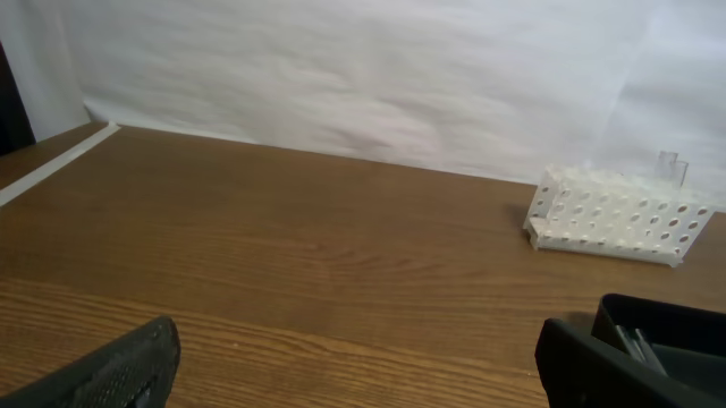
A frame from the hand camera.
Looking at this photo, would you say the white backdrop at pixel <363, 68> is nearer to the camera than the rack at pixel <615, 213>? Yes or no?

no

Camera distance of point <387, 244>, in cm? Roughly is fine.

43 centimetres

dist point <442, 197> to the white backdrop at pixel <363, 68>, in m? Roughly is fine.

0.23 metres

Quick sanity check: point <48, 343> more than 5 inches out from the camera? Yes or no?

yes

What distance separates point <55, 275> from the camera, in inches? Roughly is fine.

13 inches

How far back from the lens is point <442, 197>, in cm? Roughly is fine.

55 centimetres

